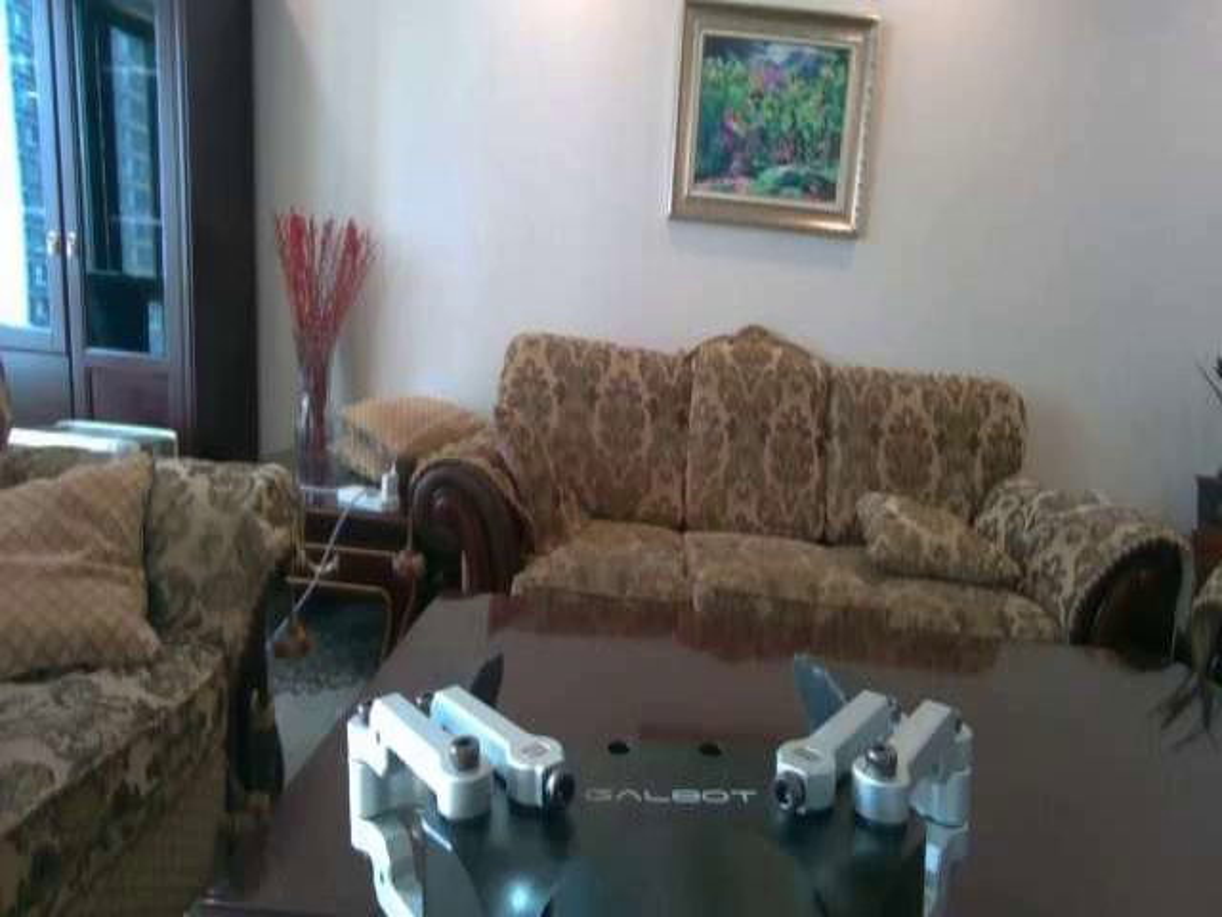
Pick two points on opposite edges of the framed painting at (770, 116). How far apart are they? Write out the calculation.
Actual size ≈ 78.4 cm
Endpoints: (679, 108), (869, 125)
Apparent size = sqrt((869 - 679)^2 + (125 - 108)^2) = 191 px
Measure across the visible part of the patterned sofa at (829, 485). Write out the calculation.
Actual size ≈ 208.7 cm
Endpoints: (434, 456), (1116, 507)
Apparent size = sqrt((1116 - 434)^2 + (507 - 456)^2) = 684 px
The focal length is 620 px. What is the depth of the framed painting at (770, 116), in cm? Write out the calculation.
Distance = focal length * actual size / apparent size = 620 * 78.4 / 191 = 254.5 cm
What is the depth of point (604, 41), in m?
2.575
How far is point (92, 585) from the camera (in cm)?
115.7
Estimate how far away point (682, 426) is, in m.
2.413
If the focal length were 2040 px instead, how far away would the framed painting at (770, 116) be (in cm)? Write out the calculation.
Distance = focal length * actual size / apparent size = 2040 * 78.4 / 191 = 837.4 cm
